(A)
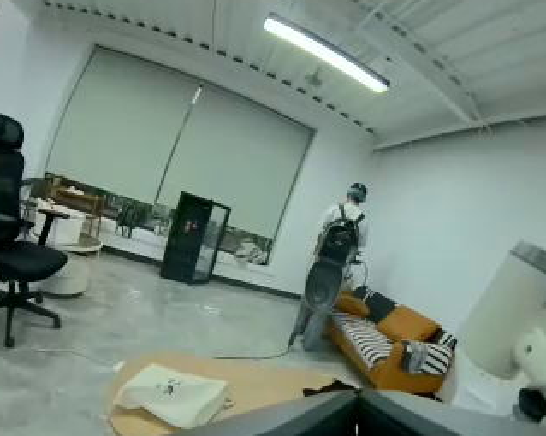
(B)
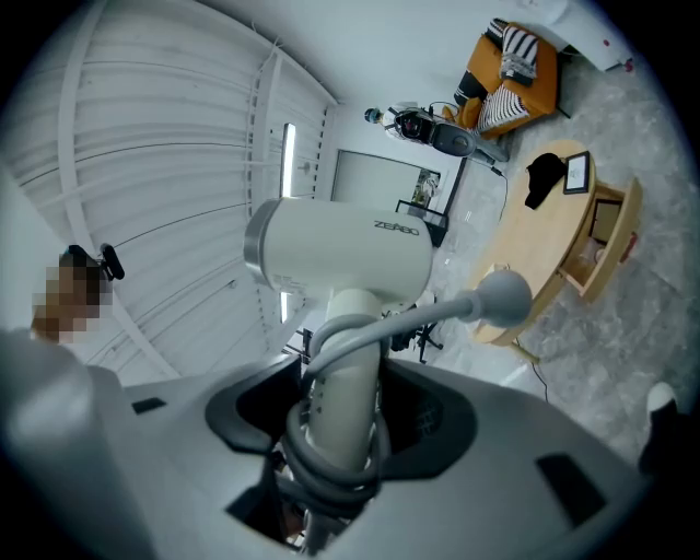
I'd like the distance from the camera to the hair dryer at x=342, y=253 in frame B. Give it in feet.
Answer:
Depth: 0.3 feet.
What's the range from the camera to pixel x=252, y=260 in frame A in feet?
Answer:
Close to 12.5 feet.
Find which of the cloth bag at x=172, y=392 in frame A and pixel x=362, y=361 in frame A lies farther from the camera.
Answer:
It would be pixel x=362, y=361 in frame A.
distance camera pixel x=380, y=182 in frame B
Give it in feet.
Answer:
Estimated at 10.6 feet.
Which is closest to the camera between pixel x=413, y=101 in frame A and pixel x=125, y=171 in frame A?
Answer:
Going with pixel x=413, y=101 in frame A.
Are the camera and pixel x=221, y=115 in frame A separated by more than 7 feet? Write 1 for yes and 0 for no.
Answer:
1
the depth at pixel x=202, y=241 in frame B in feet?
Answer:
5.1 feet from the camera.
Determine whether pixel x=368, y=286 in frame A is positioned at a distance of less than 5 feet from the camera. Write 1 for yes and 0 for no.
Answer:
0
